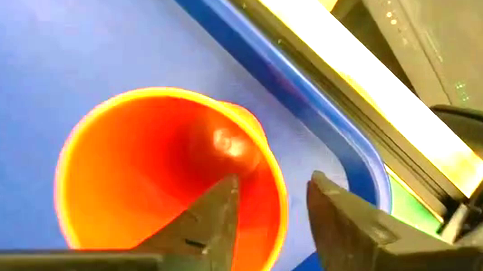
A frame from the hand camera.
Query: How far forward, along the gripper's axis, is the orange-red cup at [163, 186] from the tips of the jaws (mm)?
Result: The along-axis distance from the fingertips to the orange-red cup at [163, 186] works out to 34 millimetres.
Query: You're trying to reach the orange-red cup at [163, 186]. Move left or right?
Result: The orange-red cup at [163, 186] lies to the gripper's left.
